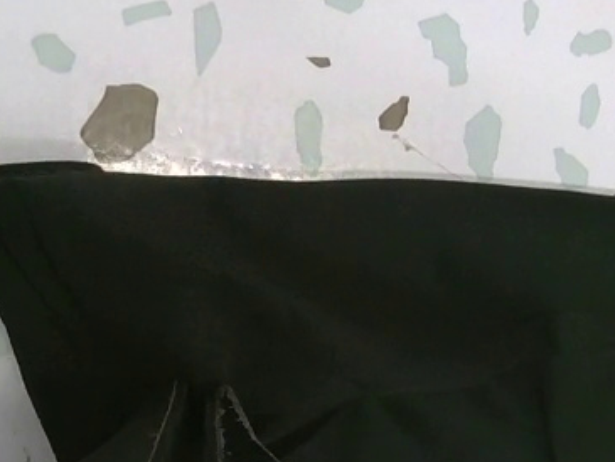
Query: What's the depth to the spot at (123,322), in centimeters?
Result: 13.7
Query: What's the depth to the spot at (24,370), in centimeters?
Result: 13.4
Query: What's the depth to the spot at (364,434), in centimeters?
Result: 16.6
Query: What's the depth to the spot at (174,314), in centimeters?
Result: 14.1
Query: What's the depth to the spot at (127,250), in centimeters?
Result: 13.6
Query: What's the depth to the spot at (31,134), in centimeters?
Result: 13.3
